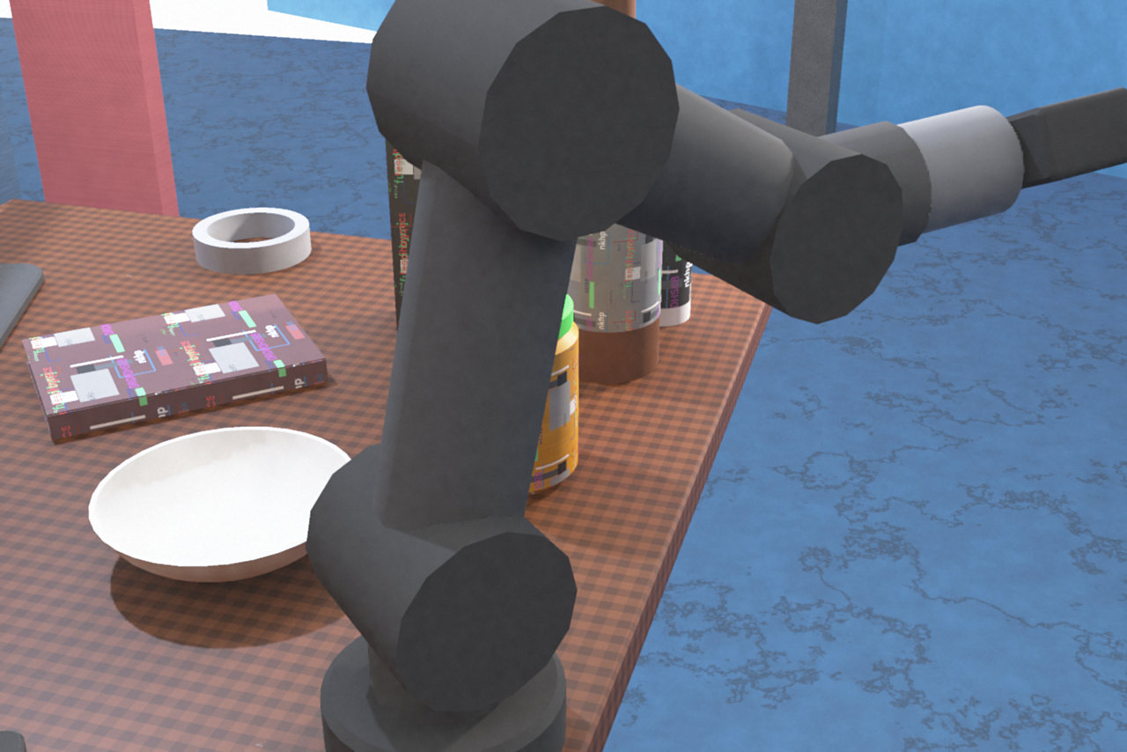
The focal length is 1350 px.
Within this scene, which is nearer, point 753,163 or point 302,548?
point 753,163

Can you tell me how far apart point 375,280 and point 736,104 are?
3981 mm

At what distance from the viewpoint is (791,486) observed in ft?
8.366

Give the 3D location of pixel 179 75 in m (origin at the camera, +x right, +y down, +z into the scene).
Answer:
(-1.509, -1.180, 5.304)

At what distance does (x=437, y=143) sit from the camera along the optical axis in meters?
0.498

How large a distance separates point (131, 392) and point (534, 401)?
45.8 cm

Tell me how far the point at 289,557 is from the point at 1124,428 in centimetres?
240.4

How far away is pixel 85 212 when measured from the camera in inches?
50.32

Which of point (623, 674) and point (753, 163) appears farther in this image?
point (623, 674)

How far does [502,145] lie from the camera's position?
1.549 feet

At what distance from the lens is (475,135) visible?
1.535 ft

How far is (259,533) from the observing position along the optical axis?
78.2 centimetres

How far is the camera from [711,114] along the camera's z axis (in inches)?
22.98

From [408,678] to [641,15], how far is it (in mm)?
4777

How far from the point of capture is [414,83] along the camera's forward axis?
0.503 m

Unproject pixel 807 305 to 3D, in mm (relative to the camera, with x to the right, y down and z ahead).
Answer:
(119, -34, 659)

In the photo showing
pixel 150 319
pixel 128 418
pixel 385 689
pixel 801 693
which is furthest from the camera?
pixel 801 693

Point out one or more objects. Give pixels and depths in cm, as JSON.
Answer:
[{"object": "bowl", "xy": [216, 502], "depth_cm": 81.2}]
